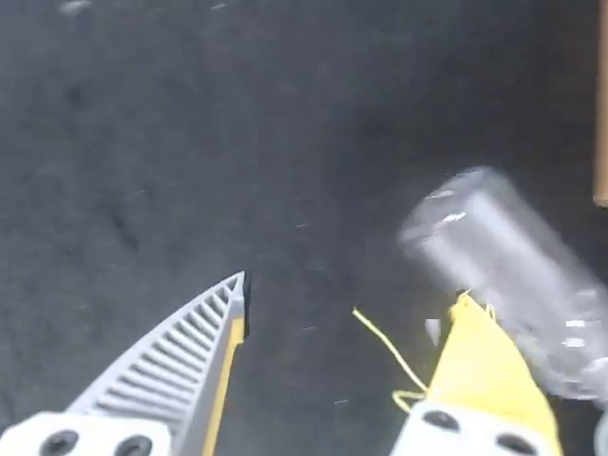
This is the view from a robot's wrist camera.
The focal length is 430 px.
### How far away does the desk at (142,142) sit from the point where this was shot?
0.192 m

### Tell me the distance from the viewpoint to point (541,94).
0.169 m

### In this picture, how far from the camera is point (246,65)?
0.181 m

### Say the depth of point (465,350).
0.102 m

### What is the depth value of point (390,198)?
0.183 m

